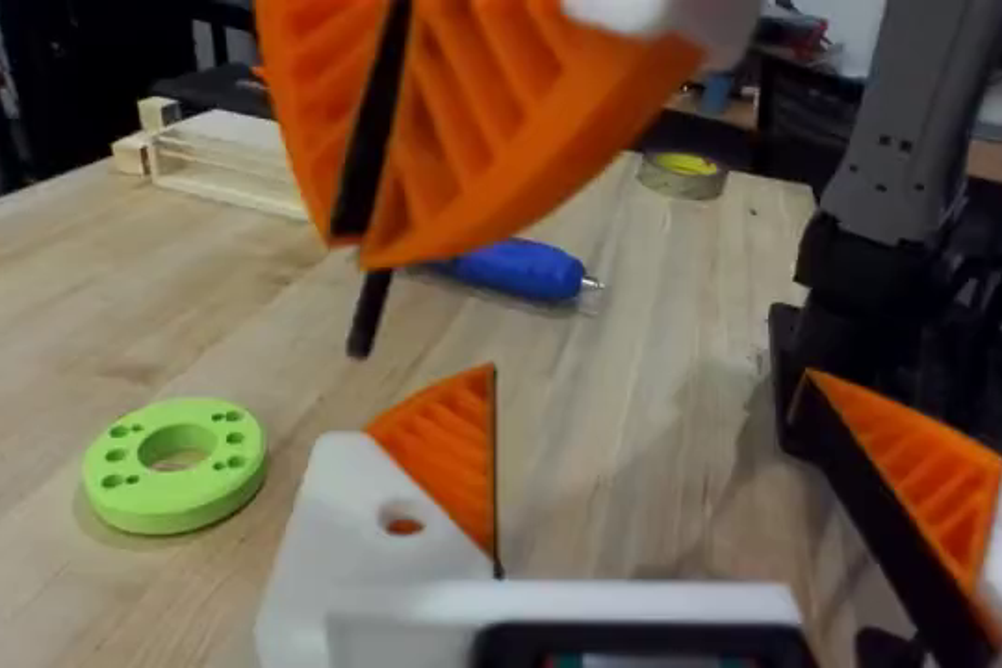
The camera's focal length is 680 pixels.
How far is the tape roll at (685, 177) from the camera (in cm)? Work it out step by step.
Actual size ≈ 9.9 cm
Opposite edges: (641, 168), (723, 182)
Size in the image = √((723 − 641)² + (182 − 168)²) = 83 px
Depth = focal length × actual size ÷ size in the image = 680 × 9.9 ÷ 83 = 81.1 cm
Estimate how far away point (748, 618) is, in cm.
8.3
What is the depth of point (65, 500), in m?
0.34
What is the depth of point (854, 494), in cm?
17.0
